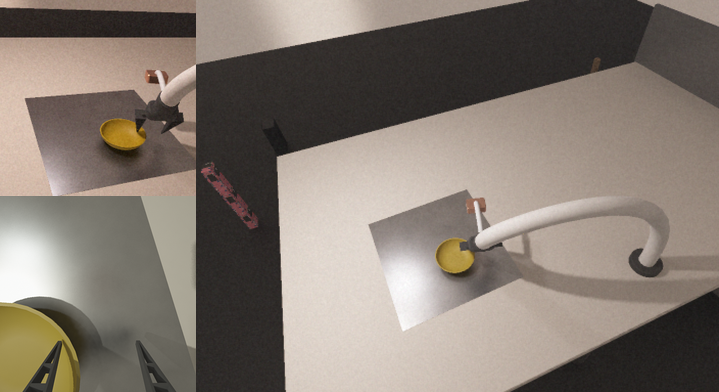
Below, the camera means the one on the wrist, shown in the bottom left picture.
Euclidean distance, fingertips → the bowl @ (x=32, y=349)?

0.068m

